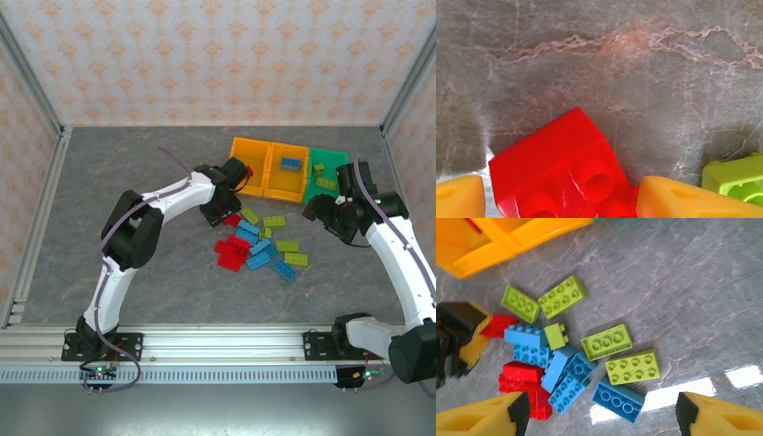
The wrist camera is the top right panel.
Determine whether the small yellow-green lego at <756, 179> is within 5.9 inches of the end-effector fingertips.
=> Yes.
